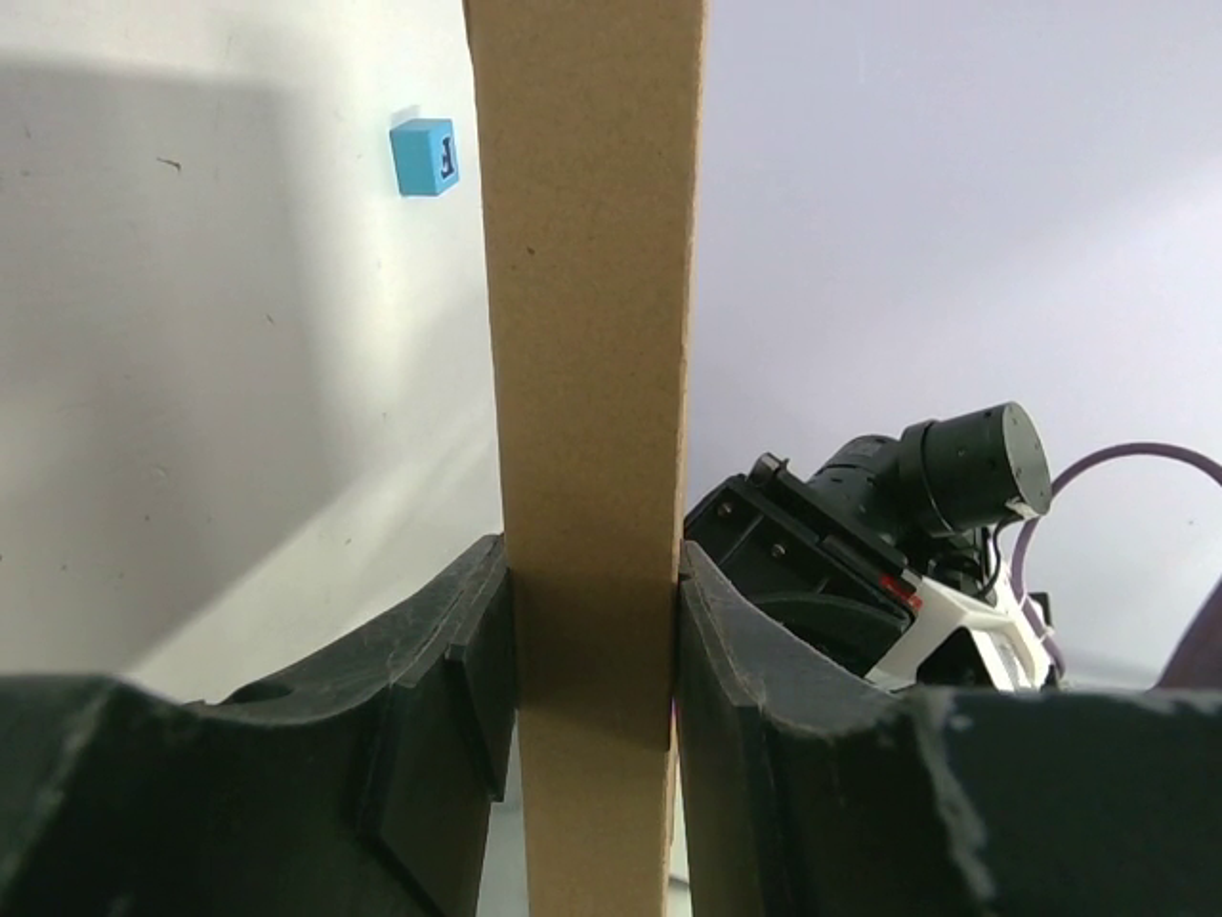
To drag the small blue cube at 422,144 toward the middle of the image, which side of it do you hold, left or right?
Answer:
right
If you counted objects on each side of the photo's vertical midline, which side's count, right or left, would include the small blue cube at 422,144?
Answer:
left
